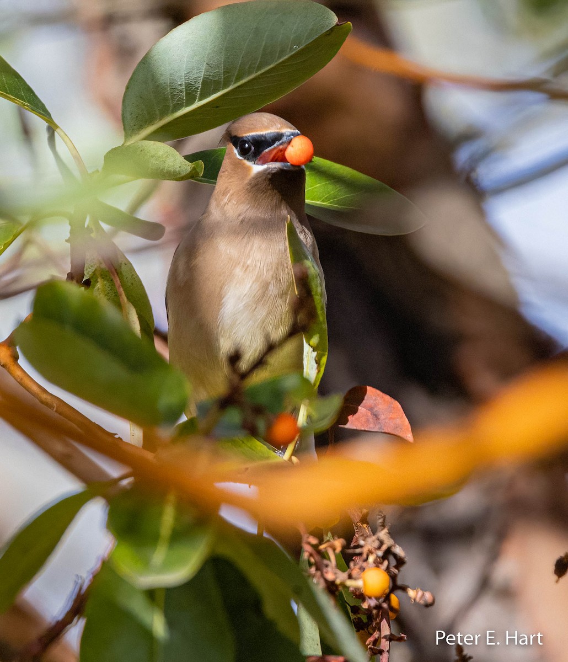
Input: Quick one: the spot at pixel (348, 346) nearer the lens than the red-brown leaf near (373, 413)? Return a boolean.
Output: False
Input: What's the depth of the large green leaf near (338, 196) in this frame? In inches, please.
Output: 14.7 in.
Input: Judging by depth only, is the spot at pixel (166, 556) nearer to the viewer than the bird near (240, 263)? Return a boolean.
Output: True
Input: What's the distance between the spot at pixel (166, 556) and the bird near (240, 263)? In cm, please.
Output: Approximately 16.0 cm.
